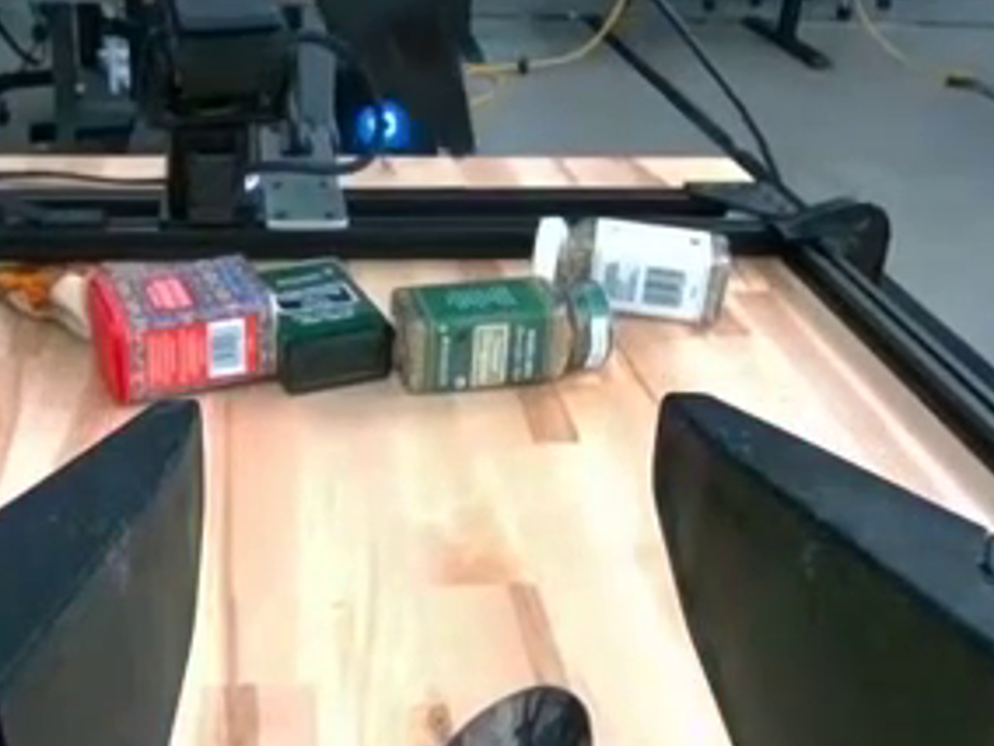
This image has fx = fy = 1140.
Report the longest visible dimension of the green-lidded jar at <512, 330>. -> Approximately 10.9 cm.
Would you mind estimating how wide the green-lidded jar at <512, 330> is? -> I'd say 5.1 cm.
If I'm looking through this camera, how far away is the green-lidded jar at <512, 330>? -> I'd say 56.7 cm.
